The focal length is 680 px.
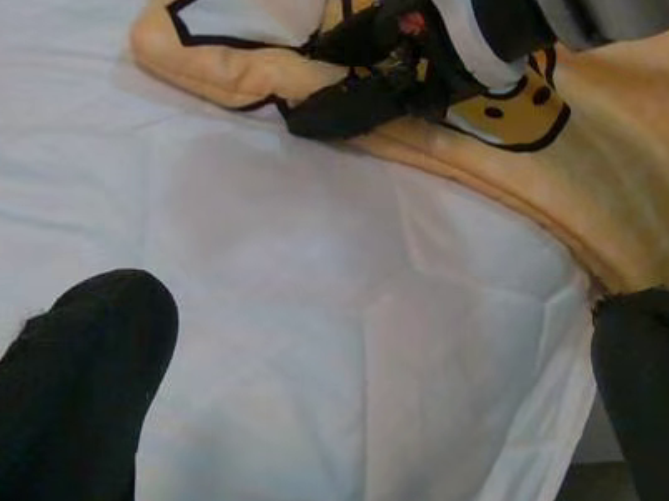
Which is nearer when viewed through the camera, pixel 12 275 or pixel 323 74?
pixel 12 275

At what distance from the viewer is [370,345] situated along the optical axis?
0.950 feet

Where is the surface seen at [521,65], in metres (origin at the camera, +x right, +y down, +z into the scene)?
(0.080, -0.079, 0.293)

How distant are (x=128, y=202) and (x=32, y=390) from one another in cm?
23.5

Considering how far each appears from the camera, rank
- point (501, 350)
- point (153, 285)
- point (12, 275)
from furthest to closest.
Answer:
point (501, 350)
point (12, 275)
point (153, 285)

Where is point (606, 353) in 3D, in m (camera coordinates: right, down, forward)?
(0.039, 0.015, 0.097)

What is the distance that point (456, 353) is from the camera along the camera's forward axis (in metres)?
0.307

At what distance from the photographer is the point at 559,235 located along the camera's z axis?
0.356 m

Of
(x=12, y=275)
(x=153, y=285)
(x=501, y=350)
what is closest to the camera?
(x=153, y=285)

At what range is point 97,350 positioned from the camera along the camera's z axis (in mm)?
76

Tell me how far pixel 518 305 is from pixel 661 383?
25.7 centimetres

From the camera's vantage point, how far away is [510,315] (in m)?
0.330

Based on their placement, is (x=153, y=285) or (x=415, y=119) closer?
(x=153, y=285)

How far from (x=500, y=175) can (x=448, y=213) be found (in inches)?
1.37

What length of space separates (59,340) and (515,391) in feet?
0.939

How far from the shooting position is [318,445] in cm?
26.5

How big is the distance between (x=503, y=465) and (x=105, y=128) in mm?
250

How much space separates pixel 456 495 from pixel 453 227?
0.123 metres

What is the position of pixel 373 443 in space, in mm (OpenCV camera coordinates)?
(16, 79, 275)

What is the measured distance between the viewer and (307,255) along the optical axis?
0.299 m

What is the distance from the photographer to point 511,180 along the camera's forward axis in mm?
342

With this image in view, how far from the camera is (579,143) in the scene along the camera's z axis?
1.215ft

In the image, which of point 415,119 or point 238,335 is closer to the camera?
point 238,335
